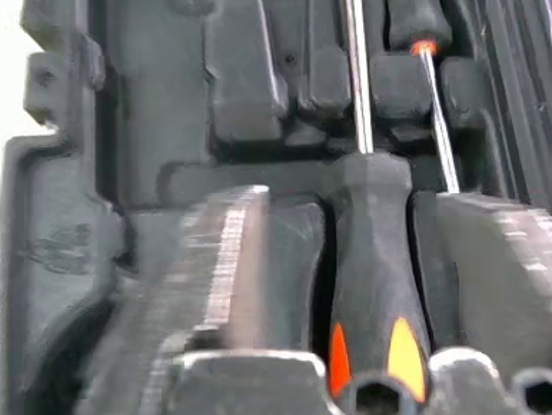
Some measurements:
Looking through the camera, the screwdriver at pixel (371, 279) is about 0.141m away.
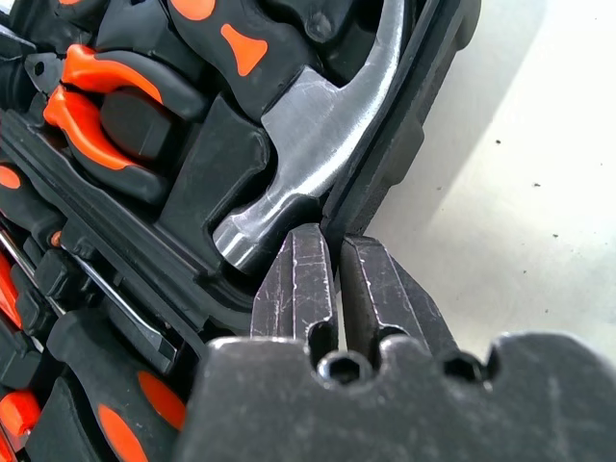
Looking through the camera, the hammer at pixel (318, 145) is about 0.114m away.
